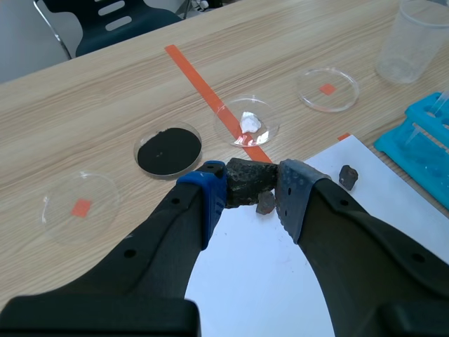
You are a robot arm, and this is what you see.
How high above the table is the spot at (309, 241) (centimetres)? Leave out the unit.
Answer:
17.7
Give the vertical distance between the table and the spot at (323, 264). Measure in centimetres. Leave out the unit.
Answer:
18.1
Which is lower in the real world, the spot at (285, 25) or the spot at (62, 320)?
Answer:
spot at (285, 25)
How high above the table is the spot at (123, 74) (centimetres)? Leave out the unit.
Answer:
0.0
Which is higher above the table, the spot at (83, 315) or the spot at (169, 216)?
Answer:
spot at (83, 315)
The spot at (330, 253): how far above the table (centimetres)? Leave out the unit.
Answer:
18.8
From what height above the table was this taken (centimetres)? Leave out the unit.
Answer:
28.5
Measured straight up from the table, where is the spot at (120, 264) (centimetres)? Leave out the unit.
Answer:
21.4
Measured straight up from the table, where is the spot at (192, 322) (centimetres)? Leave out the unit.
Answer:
23.3
